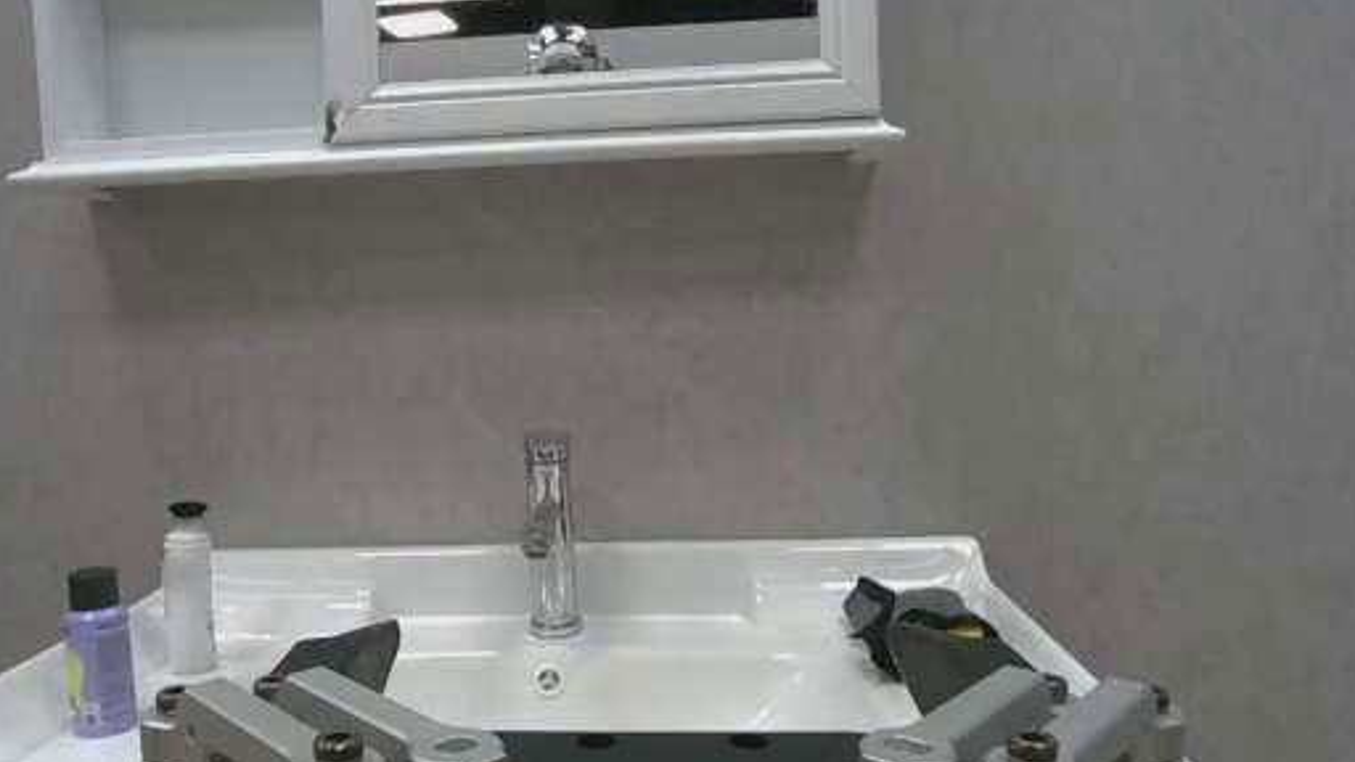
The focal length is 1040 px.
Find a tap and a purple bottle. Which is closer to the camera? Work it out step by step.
Tap: pixel (546, 543), depth ≈ 86.4 cm
Purple bottle: pixel (93, 628), depth ≈ 74.5 cm
Compare the depths: 74.5 < 86.4
Closer: purple bottle
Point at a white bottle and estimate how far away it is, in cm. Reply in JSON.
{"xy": [189, 554], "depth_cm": 87.9}
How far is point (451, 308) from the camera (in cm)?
102.3
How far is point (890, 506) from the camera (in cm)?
101.0
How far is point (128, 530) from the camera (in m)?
1.074
